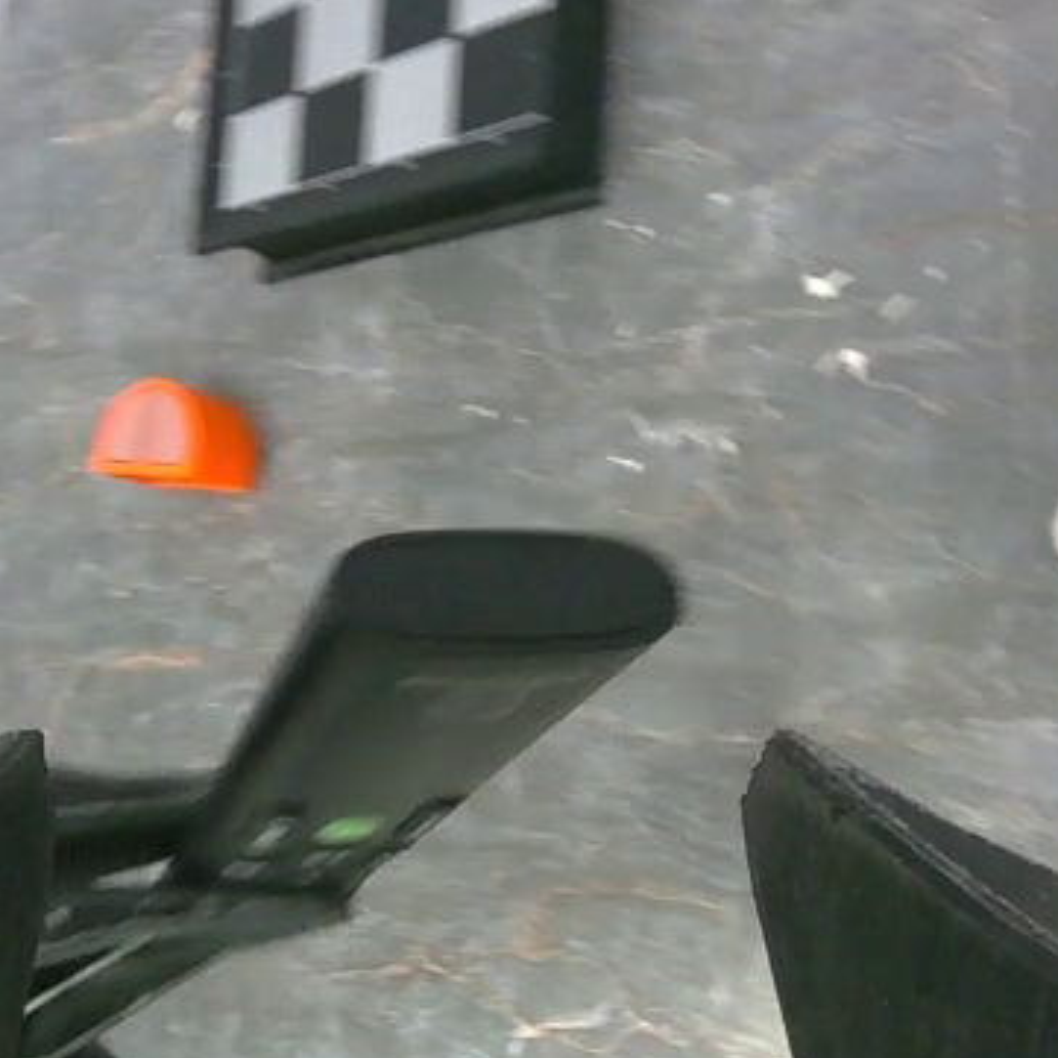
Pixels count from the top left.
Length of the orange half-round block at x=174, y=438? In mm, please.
66
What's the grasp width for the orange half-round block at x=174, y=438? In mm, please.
37
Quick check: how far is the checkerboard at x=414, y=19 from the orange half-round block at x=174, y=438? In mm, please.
172
